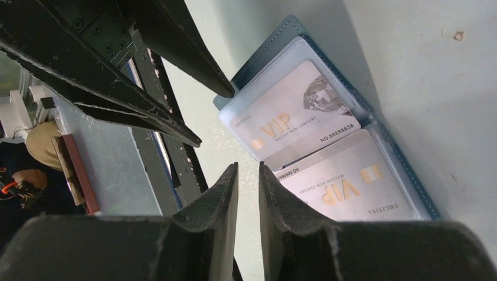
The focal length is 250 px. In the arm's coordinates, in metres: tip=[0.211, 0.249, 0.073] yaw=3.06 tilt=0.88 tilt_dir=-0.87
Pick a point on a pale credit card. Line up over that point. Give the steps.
Pale credit card: pixel (297, 119)
Spot straight below the gripper: (290, 148)
Gap right in the picture ≈ 0.007 m
Gap up in the picture ≈ 0.024 m
Picture right, in the arm's axes = (cos(yaw), sin(yaw)) = (cos(3.06), sin(3.06)) = (-0.997, 0.082)
Picture up, in the arm's axes = (-sin(yaw), cos(yaw)) = (-0.082, -0.997)
Move = gap right * picture right + gap up * picture up = 0.007 * (-0.997, 0.082) + 0.024 * (-0.082, -0.997) = (-0.009, -0.023) m
Goal = tip + move = (0.211, 0.249) + (-0.009, -0.023) = (0.202, 0.226) m
Distance to move = sqrt((-0.009)^2 + (-0.023)^2) = 0.025 m
Lined up to begin with (within 0.02 m)? 0.025 >= 0.02, so no
